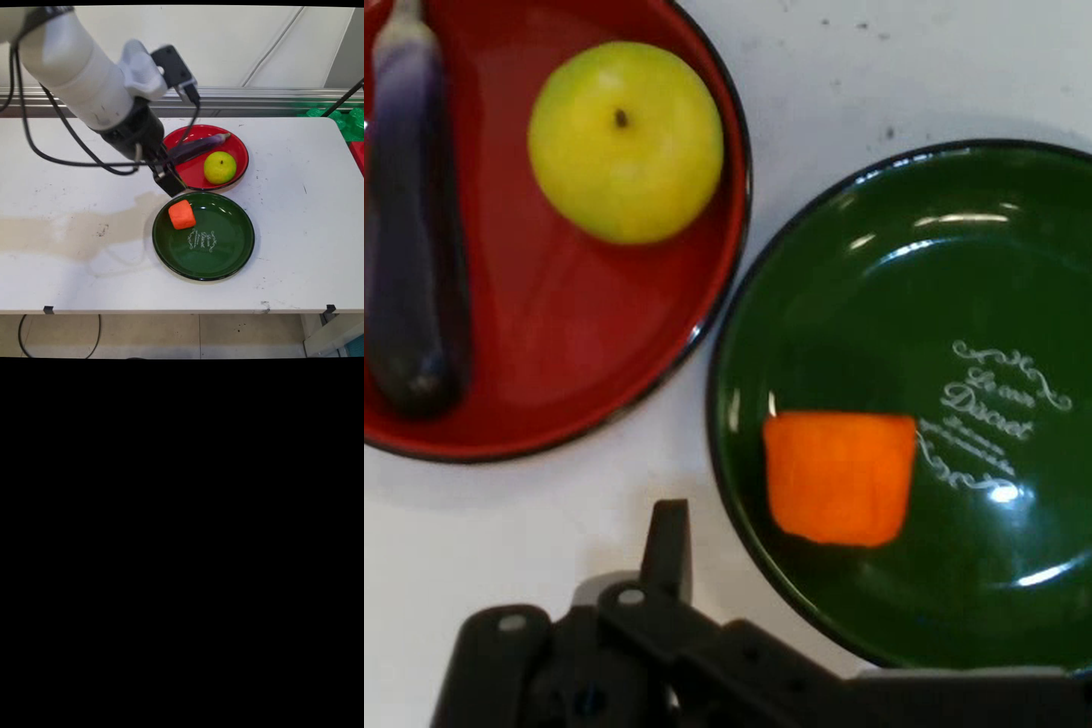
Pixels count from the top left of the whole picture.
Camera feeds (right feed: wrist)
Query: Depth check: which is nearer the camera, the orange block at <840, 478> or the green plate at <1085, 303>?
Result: orange block
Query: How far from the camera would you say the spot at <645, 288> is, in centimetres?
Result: 43.5
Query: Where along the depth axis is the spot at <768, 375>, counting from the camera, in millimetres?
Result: 410
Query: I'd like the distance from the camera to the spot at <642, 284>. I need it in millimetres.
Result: 436
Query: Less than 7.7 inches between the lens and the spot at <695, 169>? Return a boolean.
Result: false
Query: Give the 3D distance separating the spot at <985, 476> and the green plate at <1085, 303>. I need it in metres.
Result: 0.087
